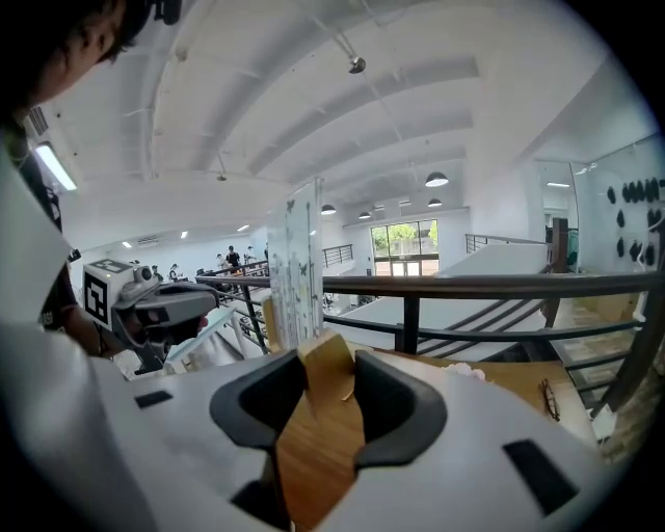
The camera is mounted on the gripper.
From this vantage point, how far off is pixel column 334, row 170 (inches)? 177.2 inches
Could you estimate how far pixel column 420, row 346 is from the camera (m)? 1.924 metres
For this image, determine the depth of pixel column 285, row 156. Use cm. 354.1 centimetres
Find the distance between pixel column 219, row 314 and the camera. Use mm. 1212 millimetres
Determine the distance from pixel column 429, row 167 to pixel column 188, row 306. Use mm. 6219 millimetres
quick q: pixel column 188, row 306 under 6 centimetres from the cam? no
